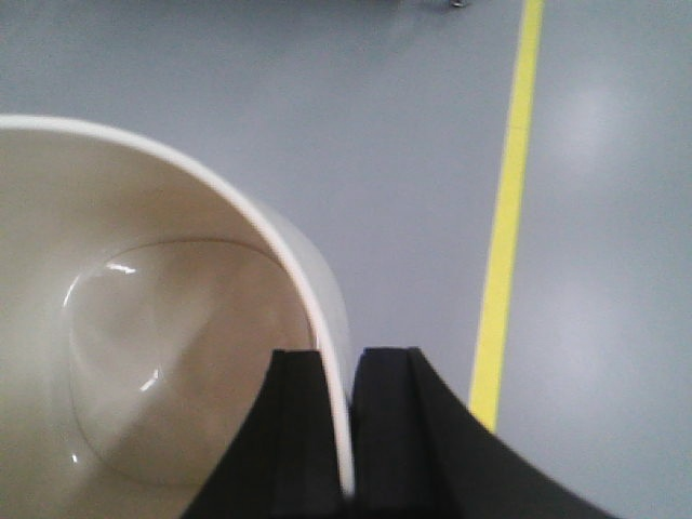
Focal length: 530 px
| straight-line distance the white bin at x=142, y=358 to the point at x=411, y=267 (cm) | 114.1 |
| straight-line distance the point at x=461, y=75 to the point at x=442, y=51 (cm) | 11.8 |
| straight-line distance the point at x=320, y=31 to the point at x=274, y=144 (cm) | 51.3 |
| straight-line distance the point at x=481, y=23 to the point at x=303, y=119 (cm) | 73.0 |
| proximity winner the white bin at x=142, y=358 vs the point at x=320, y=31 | white bin at x=142, y=358 |
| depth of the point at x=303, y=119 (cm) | 160.3 |
